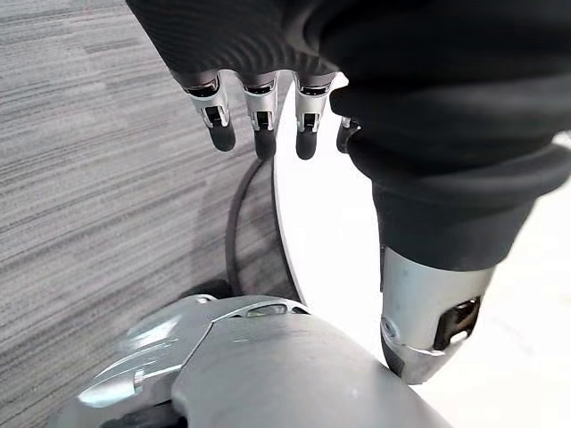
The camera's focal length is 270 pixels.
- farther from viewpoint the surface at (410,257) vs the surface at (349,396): the surface at (349,396)
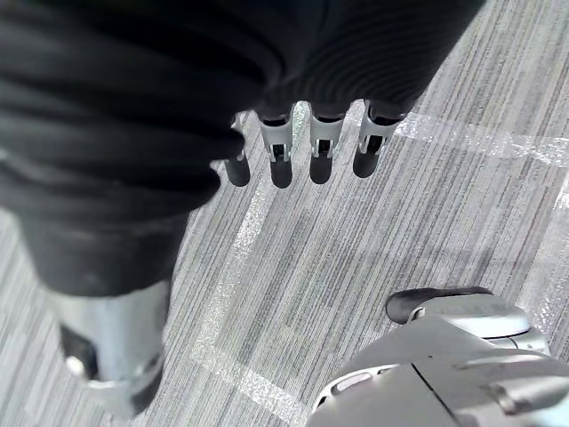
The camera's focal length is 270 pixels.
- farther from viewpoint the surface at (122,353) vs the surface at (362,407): the surface at (362,407)
